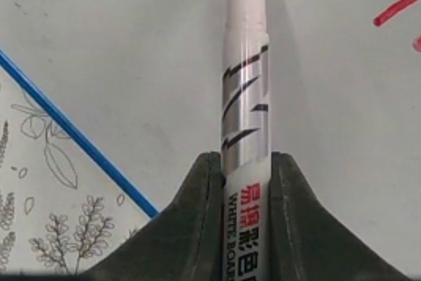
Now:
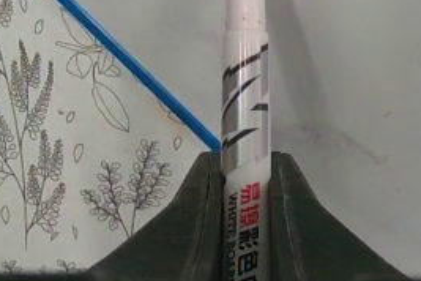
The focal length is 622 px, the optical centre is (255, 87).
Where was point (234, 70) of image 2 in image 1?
moved
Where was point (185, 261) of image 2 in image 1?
on the gripper
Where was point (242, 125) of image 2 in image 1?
moved
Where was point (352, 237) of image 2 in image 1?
on the gripper
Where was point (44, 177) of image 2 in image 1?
out of view
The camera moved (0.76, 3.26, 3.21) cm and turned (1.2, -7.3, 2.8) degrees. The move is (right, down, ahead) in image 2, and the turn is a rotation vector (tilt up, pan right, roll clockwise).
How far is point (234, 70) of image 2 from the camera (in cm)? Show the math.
In image 1: it moved, so can't triangulate
Estimated depth: about 12.7 cm
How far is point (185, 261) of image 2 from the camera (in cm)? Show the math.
In image 1: it moves with the camera, so can't triangulate
Estimated depth: about 8.1 cm
